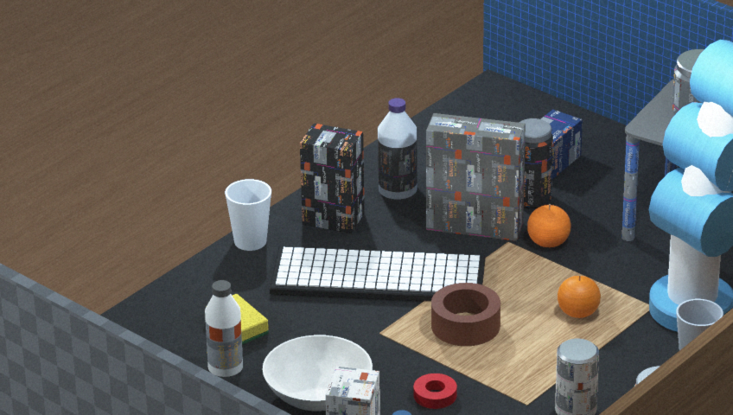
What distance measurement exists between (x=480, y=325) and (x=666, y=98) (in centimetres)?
55.7

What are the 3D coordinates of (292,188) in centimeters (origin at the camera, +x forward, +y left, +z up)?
(609.6, 16.6, 4.4)

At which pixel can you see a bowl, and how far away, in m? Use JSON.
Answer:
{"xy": [310, 368], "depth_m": 4.420}

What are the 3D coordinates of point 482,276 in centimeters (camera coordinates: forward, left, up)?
(462.9, -19.8, -11.7)

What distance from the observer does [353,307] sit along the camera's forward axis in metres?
4.583

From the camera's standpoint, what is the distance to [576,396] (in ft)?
14.036

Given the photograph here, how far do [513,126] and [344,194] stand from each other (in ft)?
1.046

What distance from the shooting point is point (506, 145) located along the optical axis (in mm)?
4641

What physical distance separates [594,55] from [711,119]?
27.43 inches

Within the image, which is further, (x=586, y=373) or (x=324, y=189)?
(x=324, y=189)

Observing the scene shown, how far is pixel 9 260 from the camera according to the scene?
5.869 metres

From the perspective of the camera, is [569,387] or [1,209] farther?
[1,209]

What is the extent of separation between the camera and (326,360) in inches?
174.15

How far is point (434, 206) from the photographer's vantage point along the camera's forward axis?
4.743m

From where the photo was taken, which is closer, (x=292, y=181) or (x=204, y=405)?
(x=204, y=405)

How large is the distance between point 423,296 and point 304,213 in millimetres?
314

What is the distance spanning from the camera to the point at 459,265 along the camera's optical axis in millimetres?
4649

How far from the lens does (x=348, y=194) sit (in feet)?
15.499
